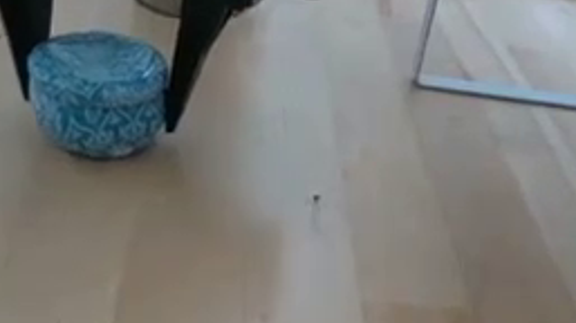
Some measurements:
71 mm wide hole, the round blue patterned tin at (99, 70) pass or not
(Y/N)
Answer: Y.
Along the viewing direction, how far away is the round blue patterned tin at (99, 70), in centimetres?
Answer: Approx. 31.6 cm.
